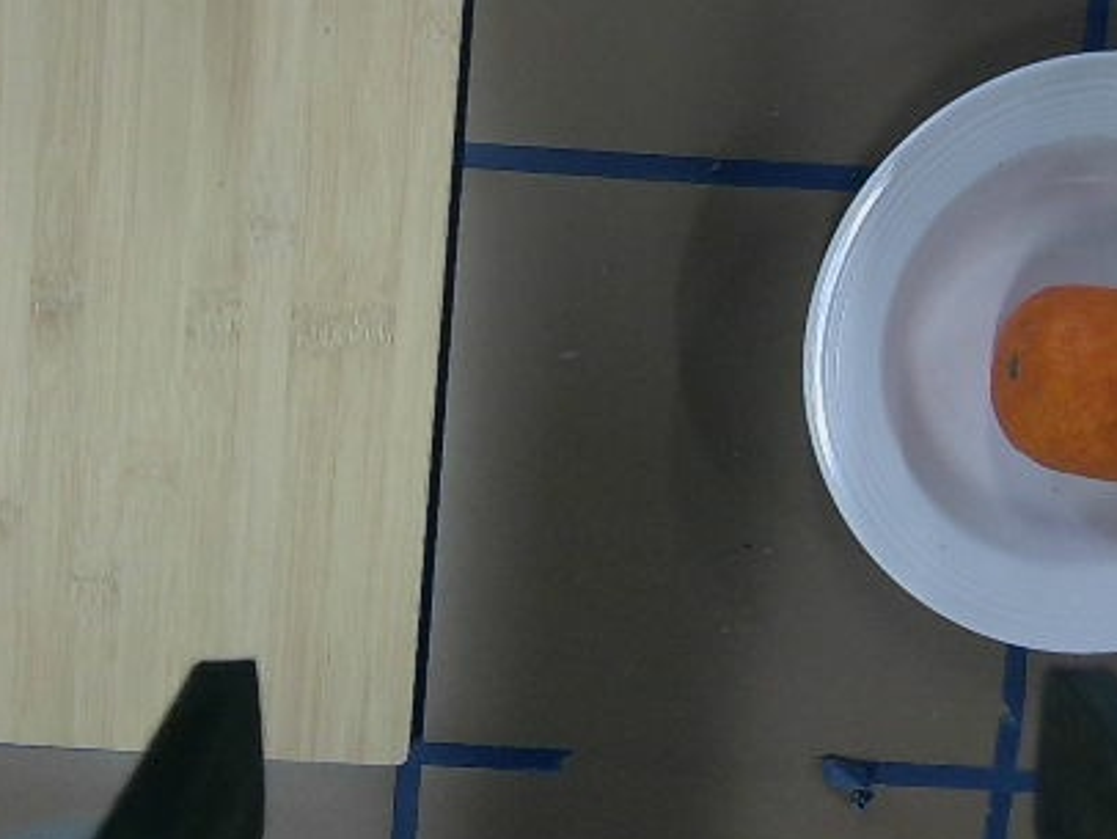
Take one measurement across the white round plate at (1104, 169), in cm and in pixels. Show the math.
Actual size: about 22.4 cm
Opposite edges: (1099, 53), (1099, 650)
Size in pixels = 650 - 53 = 597 px
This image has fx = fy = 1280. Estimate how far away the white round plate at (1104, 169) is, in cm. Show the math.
Distance = focal length * actual size / size in pixels = 1280 * 22.4 / 597 = 48.0 cm
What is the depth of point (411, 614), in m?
0.497
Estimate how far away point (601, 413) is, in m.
0.496
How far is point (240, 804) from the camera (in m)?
0.139
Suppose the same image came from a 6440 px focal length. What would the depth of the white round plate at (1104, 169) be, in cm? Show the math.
Distance = focal length * actual size / size in pixels = 6440 * 22.4 / 597 = 241.6 cm
